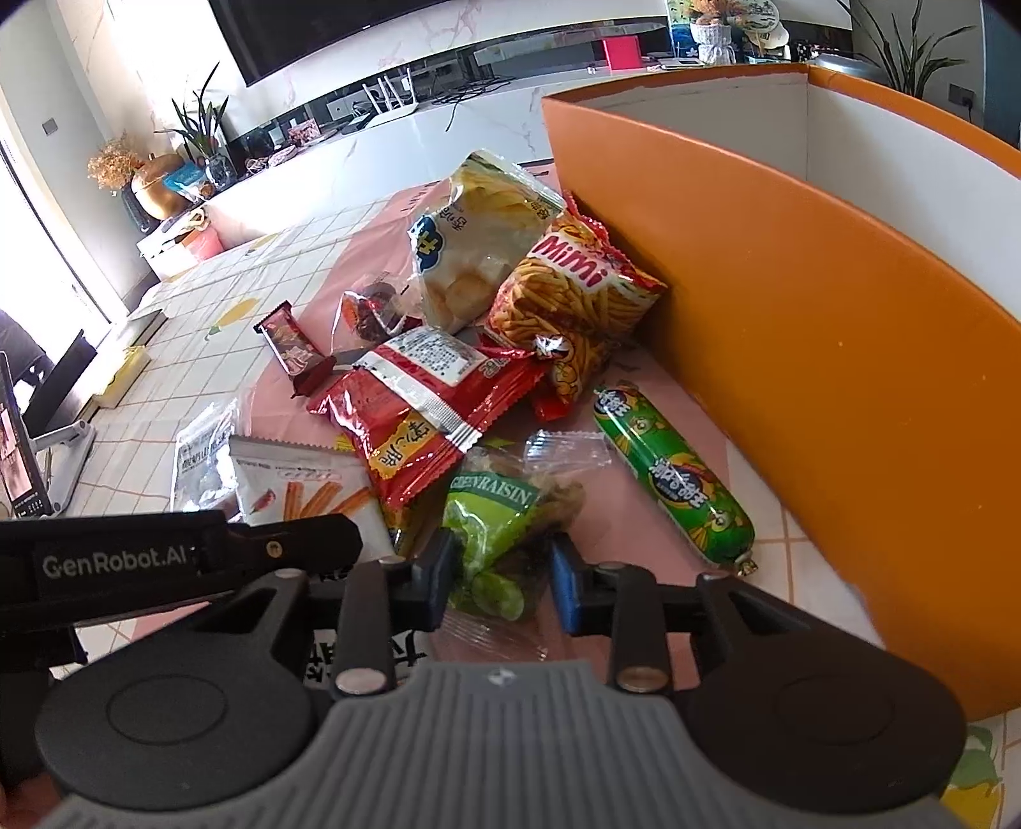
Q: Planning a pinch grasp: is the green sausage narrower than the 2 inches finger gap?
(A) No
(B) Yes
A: B
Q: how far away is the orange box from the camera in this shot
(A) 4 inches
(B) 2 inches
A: A
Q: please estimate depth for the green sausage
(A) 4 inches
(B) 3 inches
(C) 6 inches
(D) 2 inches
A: C
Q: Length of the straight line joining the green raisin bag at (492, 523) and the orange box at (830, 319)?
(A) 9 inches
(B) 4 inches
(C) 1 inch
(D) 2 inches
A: B
